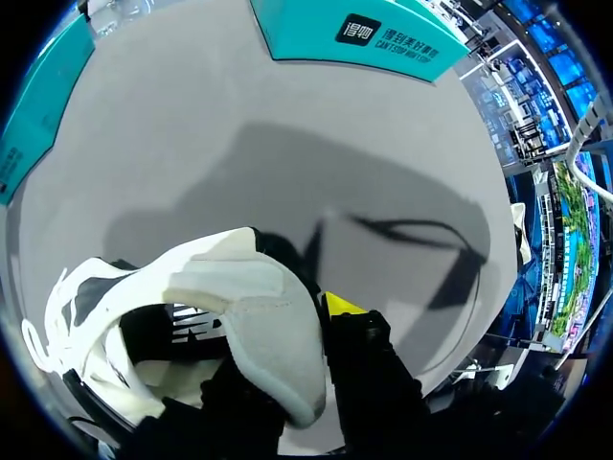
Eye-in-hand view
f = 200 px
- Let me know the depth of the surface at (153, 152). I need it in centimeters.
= 16.3
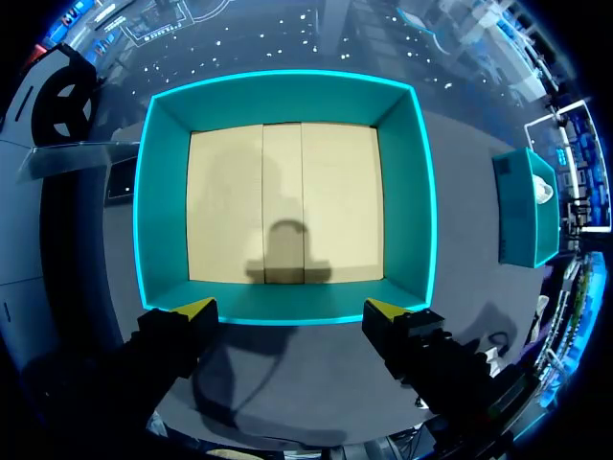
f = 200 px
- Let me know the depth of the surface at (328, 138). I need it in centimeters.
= 33.0
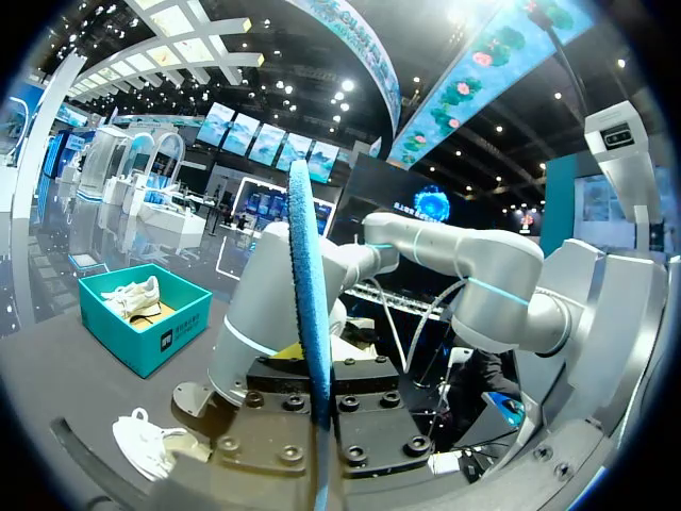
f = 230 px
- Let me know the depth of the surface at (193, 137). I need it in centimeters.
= 537.9
